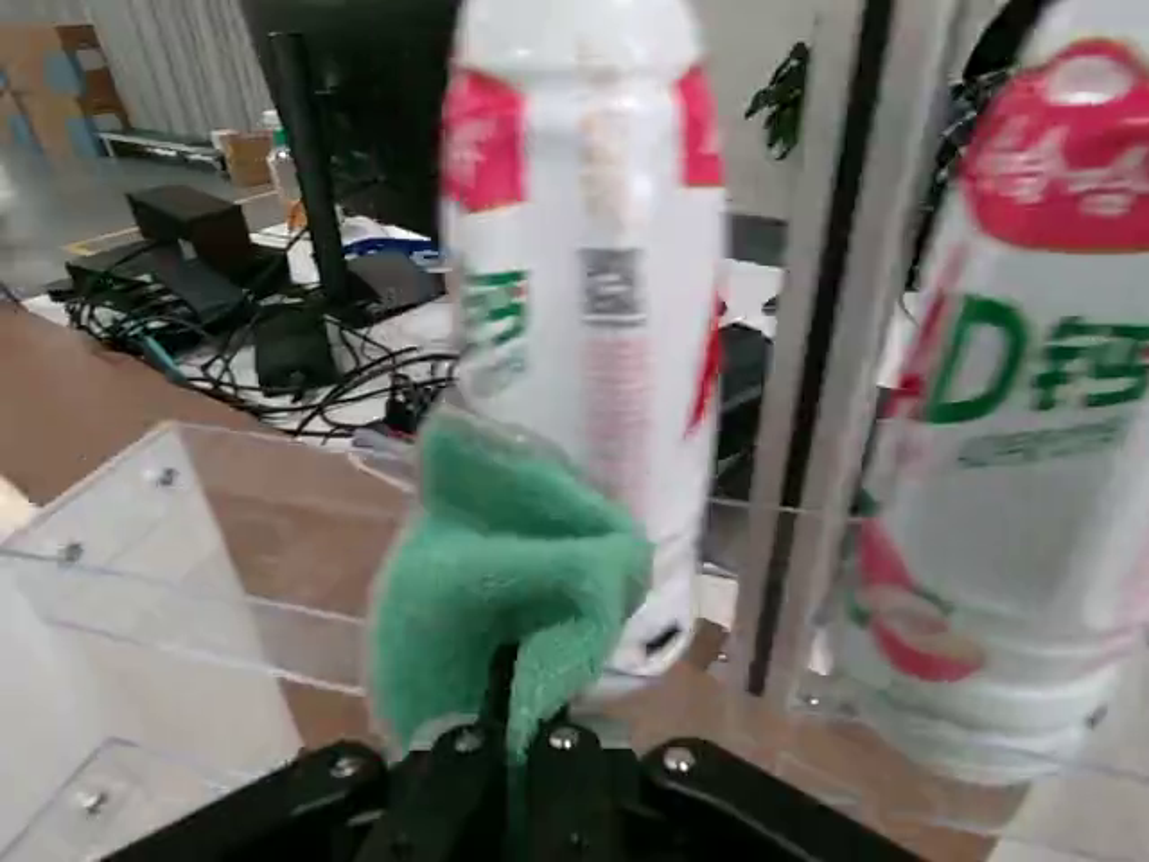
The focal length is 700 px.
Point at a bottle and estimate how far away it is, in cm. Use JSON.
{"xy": [584, 198], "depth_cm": 12.3}
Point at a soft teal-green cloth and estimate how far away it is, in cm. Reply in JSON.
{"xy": [516, 555], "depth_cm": 14.5}
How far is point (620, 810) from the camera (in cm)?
8.6
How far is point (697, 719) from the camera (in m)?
0.39
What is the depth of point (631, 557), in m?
0.15
